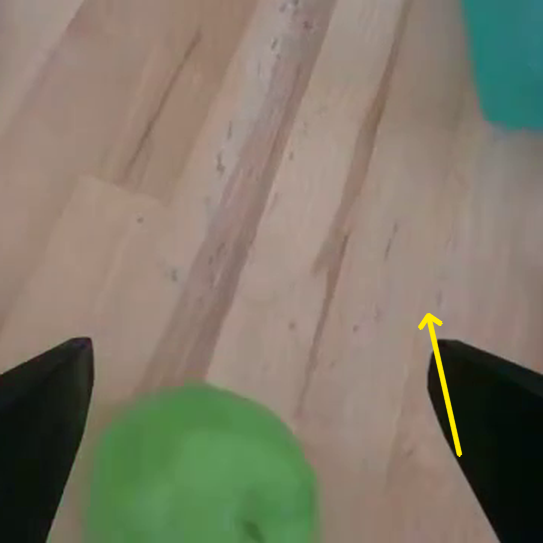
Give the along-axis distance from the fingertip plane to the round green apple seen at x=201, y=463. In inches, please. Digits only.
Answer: 2.6
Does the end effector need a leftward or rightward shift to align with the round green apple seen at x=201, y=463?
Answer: left
